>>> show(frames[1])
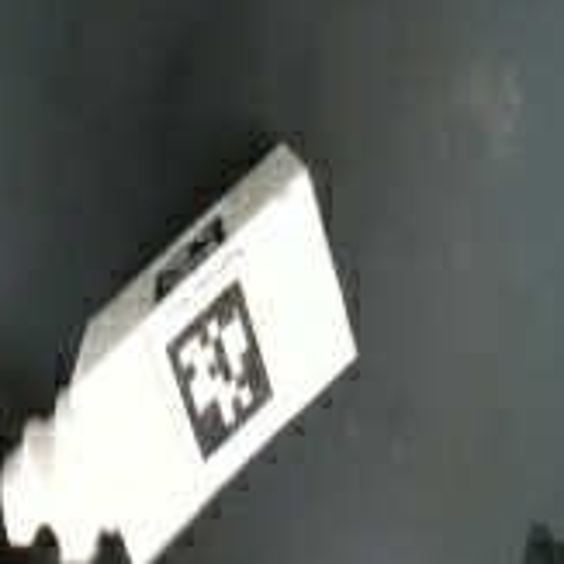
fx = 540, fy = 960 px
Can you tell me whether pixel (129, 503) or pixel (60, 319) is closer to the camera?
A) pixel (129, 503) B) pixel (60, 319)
A
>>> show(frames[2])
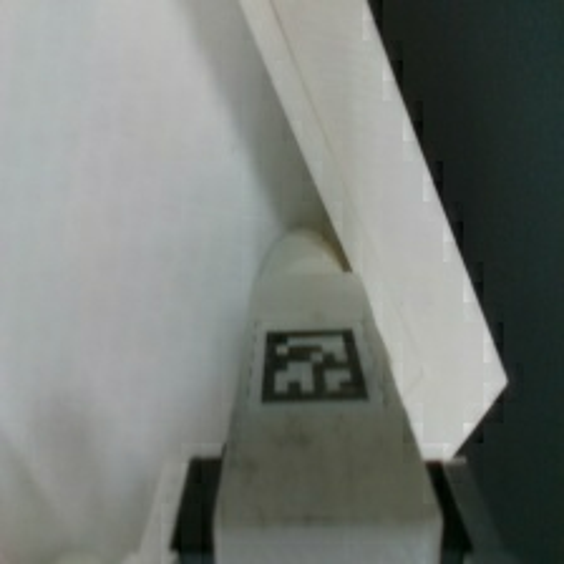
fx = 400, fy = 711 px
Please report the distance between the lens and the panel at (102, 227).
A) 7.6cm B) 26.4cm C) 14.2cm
C
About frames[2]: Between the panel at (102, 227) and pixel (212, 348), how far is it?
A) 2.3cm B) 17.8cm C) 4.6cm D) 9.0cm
C
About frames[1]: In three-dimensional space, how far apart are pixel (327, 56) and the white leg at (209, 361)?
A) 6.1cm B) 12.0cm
A
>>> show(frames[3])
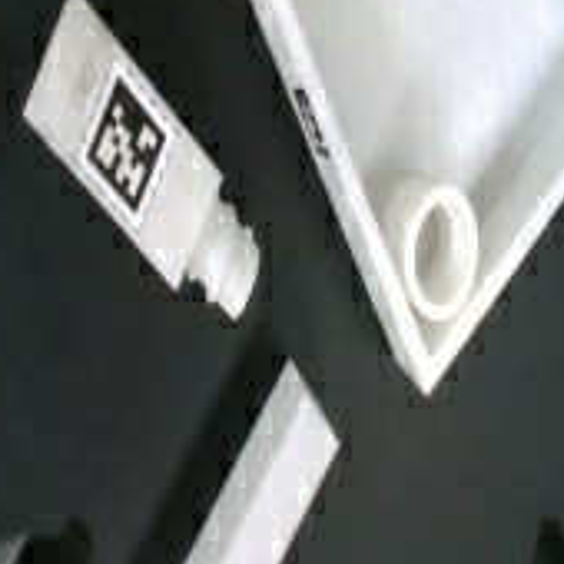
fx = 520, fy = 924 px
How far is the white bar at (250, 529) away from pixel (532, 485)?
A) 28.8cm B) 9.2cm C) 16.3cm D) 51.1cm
C
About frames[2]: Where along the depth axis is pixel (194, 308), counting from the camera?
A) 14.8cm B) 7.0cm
A
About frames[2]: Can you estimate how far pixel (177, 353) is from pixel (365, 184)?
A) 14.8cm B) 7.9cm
B
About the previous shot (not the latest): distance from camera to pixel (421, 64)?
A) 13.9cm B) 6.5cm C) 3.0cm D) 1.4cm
A
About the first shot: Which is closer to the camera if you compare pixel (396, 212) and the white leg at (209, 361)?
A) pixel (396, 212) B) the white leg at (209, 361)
B
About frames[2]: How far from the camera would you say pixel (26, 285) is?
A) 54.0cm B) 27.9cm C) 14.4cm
C
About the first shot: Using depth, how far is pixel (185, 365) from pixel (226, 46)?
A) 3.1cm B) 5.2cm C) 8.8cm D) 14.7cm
B
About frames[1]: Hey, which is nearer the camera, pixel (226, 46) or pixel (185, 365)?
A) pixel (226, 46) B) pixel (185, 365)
B
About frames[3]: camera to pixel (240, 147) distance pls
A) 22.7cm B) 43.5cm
A
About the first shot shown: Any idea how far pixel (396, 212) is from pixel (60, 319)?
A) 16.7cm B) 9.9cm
B
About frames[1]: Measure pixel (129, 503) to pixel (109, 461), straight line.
0.8cm
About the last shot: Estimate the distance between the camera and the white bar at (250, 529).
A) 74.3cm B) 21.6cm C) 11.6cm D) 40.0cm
B
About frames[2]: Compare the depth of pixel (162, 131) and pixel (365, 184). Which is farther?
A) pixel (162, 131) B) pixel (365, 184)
A
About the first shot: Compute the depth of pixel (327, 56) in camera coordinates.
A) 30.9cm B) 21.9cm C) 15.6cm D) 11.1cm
C
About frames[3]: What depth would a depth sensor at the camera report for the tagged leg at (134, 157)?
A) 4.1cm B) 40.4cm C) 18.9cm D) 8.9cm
C
